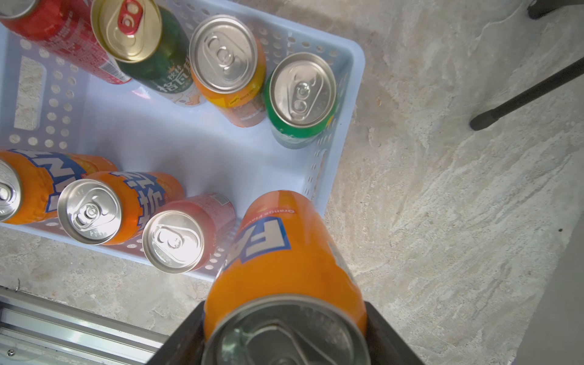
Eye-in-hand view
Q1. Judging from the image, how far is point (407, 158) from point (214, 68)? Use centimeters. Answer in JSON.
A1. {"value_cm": 26.8}

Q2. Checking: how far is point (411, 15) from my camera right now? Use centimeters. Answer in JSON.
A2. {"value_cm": 27.0}

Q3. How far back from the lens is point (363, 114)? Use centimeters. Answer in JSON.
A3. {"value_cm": 28.3}

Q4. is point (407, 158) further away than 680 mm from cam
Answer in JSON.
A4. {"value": false}

